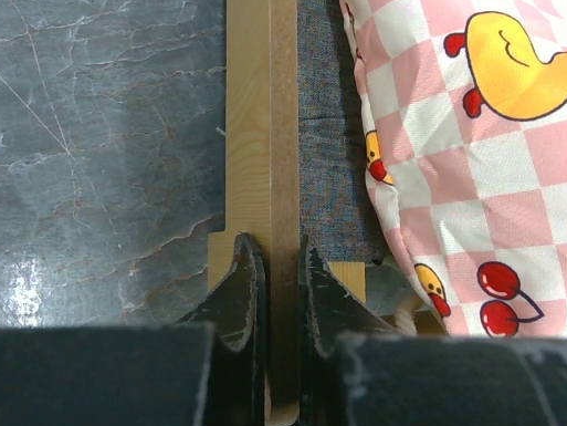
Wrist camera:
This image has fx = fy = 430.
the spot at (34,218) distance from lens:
20 cm
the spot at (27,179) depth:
20 cm
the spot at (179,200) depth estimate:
23 cm
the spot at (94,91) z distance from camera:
22 cm
